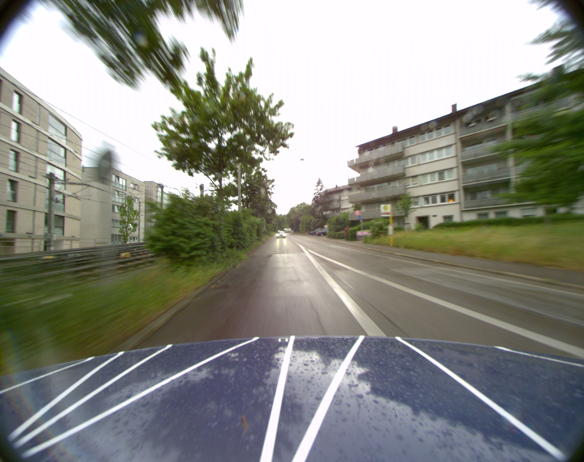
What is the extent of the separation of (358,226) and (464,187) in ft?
41.4

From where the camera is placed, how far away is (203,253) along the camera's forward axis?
725 cm

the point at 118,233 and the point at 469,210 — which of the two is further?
the point at 118,233

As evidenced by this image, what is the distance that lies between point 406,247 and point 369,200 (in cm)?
2000

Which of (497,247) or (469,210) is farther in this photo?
(469,210)

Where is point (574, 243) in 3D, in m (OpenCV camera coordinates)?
(9.24, 0.32, 6.73)

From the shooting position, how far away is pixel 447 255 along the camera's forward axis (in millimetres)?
9029

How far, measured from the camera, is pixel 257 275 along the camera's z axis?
798 cm

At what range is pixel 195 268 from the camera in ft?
21.6

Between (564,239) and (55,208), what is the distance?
117 feet

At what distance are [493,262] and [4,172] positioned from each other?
116 feet

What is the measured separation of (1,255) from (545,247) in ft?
104

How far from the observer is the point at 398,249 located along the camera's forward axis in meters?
12.2

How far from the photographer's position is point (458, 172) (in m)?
24.2

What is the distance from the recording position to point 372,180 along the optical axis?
3087 cm

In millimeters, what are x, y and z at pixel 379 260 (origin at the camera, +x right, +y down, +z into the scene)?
(3639, 1140, 8639)

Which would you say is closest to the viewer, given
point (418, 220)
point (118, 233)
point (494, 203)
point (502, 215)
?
point (502, 215)

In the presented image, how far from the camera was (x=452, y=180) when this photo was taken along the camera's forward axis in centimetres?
2462

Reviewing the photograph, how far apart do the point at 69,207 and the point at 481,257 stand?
40512 millimetres

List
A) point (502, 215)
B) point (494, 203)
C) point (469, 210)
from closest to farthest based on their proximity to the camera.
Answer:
1. point (502, 215)
2. point (494, 203)
3. point (469, 210)

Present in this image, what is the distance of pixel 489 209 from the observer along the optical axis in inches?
887

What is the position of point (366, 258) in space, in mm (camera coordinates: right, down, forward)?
(3317, 1112, 9215)
